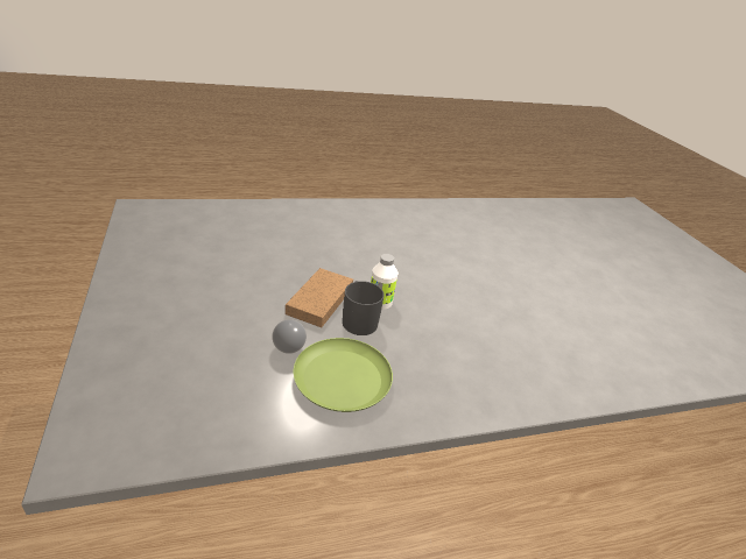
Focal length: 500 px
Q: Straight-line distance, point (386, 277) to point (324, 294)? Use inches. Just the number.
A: 5.7
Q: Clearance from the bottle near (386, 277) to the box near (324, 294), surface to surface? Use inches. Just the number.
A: 1.9
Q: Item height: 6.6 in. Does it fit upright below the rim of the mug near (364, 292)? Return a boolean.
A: False
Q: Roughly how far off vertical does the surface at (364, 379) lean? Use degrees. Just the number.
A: 90
